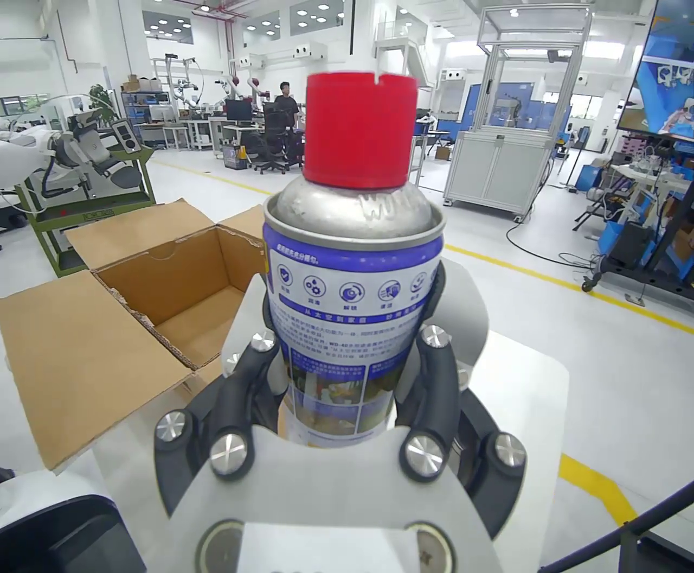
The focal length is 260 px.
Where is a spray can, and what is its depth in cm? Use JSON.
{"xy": [355, 239], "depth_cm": 6.5}
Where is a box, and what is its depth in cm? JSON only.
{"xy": [95, 343], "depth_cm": 25.6}
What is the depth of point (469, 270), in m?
1.998
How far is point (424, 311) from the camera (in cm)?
9.3
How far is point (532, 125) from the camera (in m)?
2.967
